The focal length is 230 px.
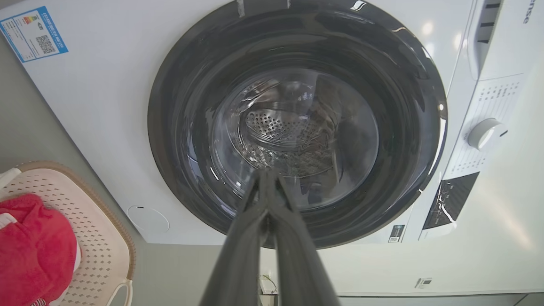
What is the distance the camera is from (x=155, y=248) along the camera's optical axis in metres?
0.70

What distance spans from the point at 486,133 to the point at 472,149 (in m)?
0.04

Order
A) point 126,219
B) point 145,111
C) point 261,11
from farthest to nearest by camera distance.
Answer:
point 126,219, point 145,111, point 261,11

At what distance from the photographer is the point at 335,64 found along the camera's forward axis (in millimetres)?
310

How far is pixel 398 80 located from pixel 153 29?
34.6 centimetres

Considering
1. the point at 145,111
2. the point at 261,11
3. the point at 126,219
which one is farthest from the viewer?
the point at 126,219

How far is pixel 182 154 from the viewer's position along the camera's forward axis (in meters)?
0.40

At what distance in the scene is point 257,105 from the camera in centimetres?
39.9

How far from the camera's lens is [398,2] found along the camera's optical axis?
10.56 inches

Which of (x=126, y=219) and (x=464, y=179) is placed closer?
(x=464, y=179)

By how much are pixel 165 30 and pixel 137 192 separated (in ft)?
1.22

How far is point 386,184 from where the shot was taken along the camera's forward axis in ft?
1.31

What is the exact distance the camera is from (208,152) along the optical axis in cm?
42.1

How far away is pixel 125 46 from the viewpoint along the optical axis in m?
0.32

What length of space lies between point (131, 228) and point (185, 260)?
13.02 inches

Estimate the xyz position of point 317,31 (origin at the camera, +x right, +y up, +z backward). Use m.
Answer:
(0.057, 0.152, -0.277)

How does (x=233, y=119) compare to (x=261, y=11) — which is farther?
(x=233, y=119)

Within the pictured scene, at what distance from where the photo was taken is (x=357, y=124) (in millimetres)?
377

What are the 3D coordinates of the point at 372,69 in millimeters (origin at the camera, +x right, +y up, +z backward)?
(135, 113, -303)

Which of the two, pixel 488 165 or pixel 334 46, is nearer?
pixel 334 46

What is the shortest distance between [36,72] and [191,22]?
29.6cm

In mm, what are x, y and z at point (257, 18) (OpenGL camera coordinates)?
(-18, 161, -263)

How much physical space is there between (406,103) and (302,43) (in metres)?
0.17
